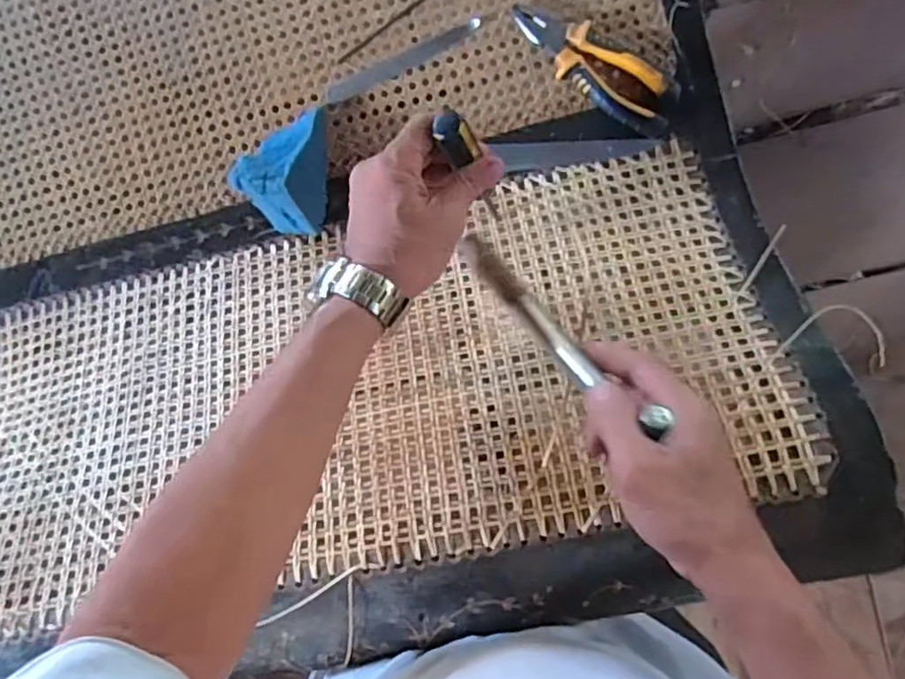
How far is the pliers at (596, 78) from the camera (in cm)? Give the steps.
Opposite edges: (512, 9), (669, 118)
Physical size across the view ≈ 16.2 cm
Size in the image = √((669 − 512)² + (118 − 9)²) = 191 px
Focal length ≈ 640 px
Depth = focal length × physical size ÷ size in the image = 640 × 16.2 ÷ 191 = 54.3 cm
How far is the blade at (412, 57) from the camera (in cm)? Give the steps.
Opposite edges: (322, 100), (481, 26)
Physical size across the view ≈ 15.5 cm
Size in the image = √((481 − 322)² + (100 − 26)²) = 175 px
Depth = focal length × physical size ÷ size in the image = 640 × 15.5 ÷ 175 = 56.7 cm
